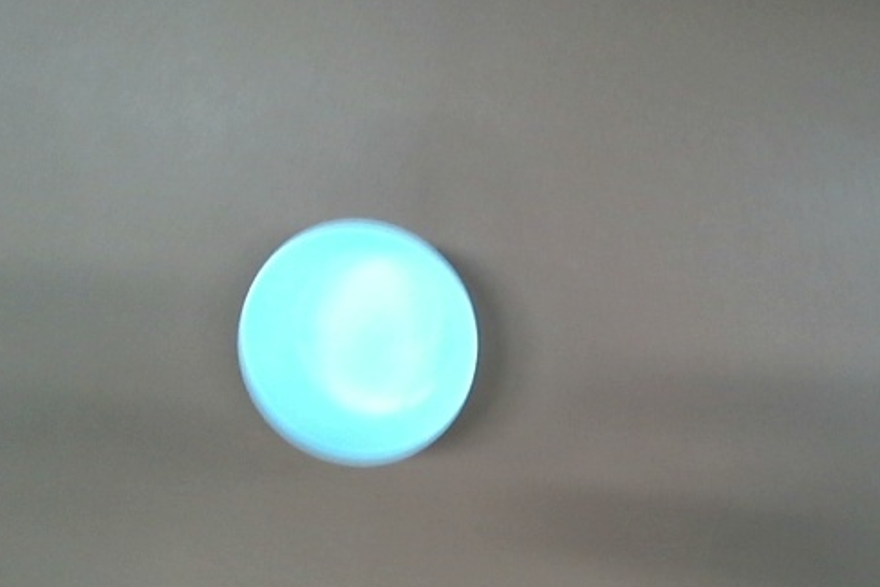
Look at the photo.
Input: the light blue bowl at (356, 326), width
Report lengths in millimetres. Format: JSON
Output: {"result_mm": 122}
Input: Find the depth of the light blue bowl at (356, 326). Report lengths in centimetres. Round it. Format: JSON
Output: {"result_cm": 39}
